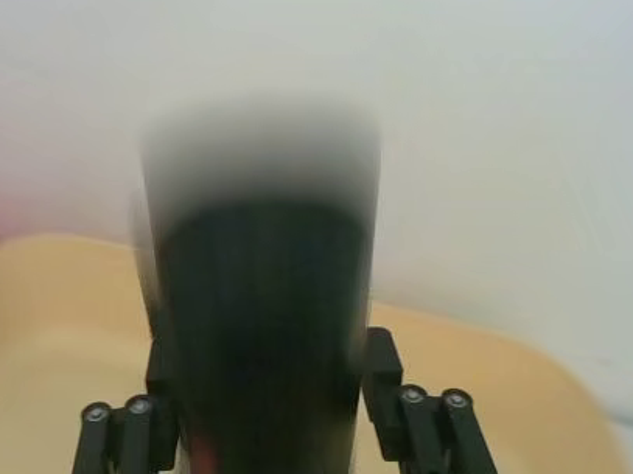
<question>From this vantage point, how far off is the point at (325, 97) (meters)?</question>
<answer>0.339 meters</answer>
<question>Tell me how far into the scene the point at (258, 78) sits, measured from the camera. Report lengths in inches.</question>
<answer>13.4 inches</answer>
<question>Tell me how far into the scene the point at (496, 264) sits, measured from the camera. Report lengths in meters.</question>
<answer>0.374 meters</answer>
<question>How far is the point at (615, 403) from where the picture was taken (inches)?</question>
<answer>15.7 inches</answer>
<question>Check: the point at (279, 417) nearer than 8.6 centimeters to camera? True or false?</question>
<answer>False</answer>
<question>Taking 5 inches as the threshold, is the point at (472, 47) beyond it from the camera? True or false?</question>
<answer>True</answer>
